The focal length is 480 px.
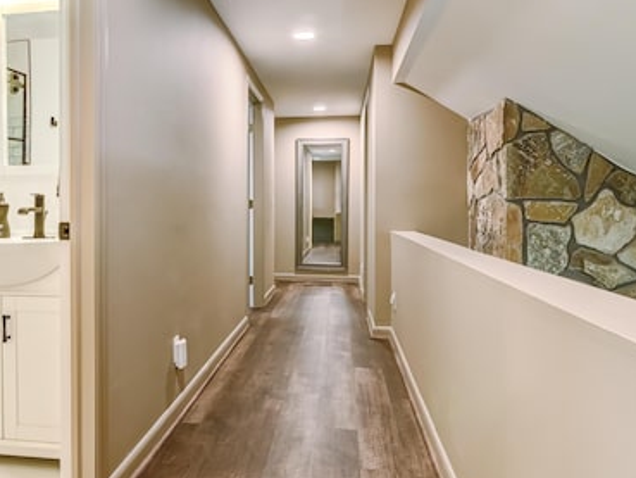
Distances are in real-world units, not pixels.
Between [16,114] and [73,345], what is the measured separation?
4.65ft

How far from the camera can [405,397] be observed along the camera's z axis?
2.95 metres

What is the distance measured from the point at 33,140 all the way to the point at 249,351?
7.27ft

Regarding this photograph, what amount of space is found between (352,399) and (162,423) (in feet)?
3.65

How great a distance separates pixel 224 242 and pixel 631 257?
241 centimetres

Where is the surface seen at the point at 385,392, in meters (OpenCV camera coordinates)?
(0.37, 0.90, 3.01)

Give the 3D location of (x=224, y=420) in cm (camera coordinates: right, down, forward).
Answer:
(-50, 93, 251)

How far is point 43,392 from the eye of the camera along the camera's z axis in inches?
74.5

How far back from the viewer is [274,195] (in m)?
6.85

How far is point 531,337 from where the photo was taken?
3.79 ft

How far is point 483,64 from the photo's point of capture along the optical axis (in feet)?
8.41

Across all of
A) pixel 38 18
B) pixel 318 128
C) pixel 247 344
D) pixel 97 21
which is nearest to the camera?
pixel 97 21

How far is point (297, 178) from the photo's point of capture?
690 centimetres

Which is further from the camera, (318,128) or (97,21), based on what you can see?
(318,128)

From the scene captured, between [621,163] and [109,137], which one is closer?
[109,137]

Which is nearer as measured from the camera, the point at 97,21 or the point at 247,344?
the point at 97,21

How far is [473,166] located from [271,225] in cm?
295

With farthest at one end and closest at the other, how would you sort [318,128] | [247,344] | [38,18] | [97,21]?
1. [318,128]
2. [247,344]
3. [38,18]
4. [97,21]

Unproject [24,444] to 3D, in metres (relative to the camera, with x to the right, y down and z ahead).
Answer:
(-1.22, 0.85, 1.92)

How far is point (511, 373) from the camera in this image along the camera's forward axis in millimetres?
1295

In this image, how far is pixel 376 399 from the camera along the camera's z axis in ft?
9.48

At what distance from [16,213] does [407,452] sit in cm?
217

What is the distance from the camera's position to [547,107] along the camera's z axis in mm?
2492
